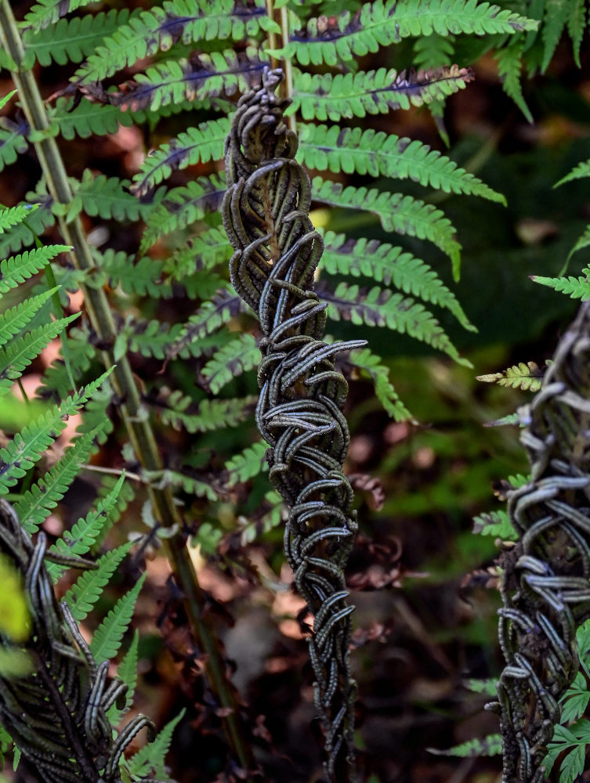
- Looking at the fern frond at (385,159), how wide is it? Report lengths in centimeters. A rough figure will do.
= 2
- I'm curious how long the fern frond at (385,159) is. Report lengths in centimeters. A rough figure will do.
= 11
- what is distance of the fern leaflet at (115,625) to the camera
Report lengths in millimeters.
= 570
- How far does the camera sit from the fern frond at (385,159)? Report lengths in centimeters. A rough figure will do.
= 64
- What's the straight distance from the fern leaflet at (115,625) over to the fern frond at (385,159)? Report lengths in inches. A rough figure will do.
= 11
